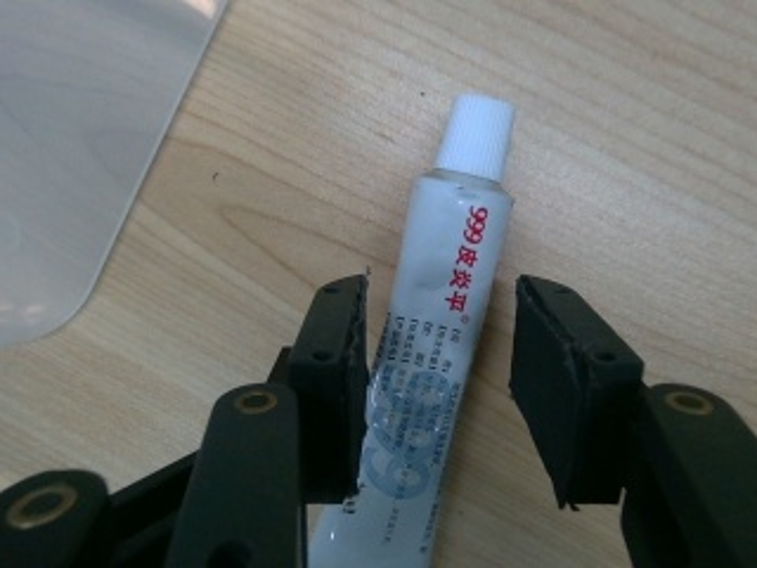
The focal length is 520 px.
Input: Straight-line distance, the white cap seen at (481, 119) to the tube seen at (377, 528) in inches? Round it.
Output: Estimated: 4 inches.
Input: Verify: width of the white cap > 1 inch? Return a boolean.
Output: false
